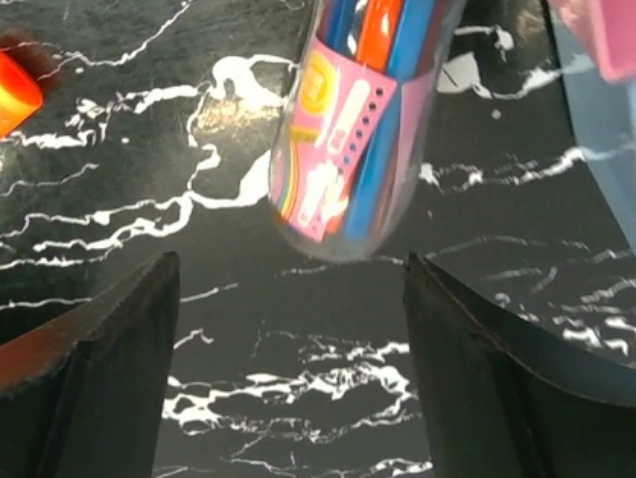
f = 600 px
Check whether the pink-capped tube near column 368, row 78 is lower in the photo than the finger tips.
No.
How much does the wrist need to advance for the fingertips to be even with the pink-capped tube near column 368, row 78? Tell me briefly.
Close to 4.9 centimeters.
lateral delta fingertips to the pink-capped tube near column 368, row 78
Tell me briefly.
2.2 centimeters to the right, approximately.
